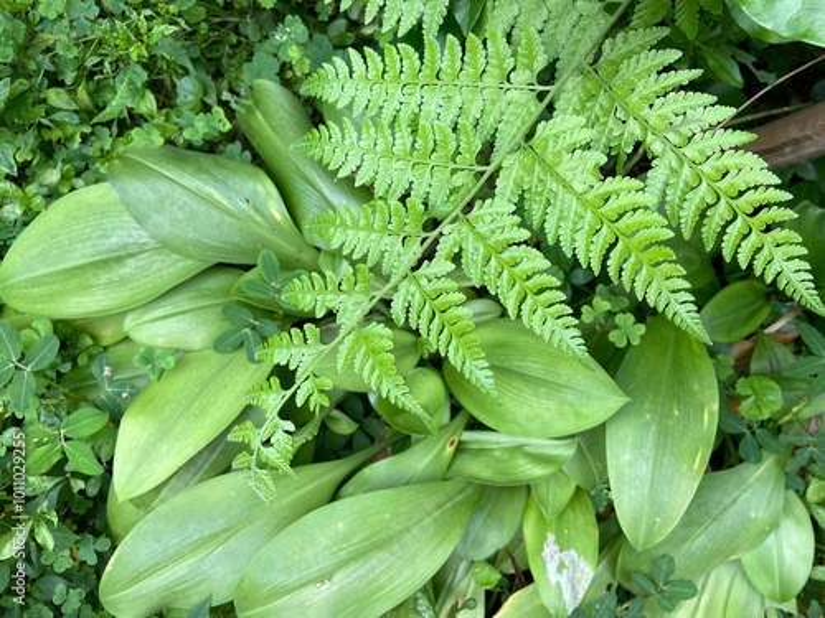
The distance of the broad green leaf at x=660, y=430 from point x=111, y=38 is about 0.430m.
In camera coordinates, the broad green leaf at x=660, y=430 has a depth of 0.677m.
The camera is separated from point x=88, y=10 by 0.734m.
